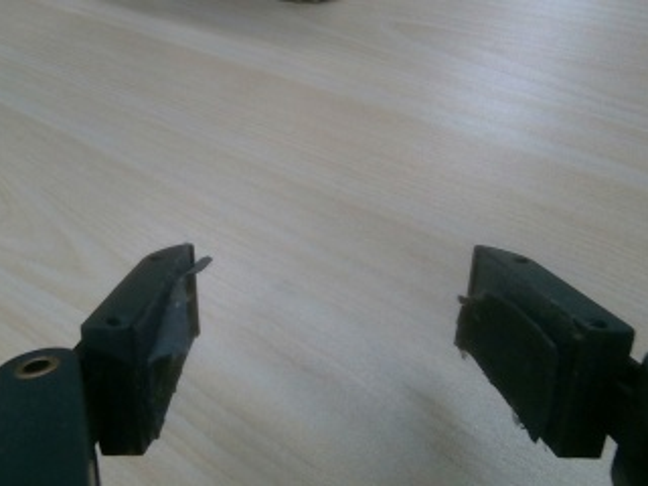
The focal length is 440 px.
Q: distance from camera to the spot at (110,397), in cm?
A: The depth is 6.4 cm.
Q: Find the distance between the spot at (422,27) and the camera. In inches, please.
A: 9.2 in or so.
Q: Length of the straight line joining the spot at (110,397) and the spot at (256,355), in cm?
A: 7.1 cm or so.
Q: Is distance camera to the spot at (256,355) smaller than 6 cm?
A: no
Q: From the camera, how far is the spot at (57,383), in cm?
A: Somewhere near 5.8 cm.
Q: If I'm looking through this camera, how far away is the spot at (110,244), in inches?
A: I'd estimate 6.2 in.
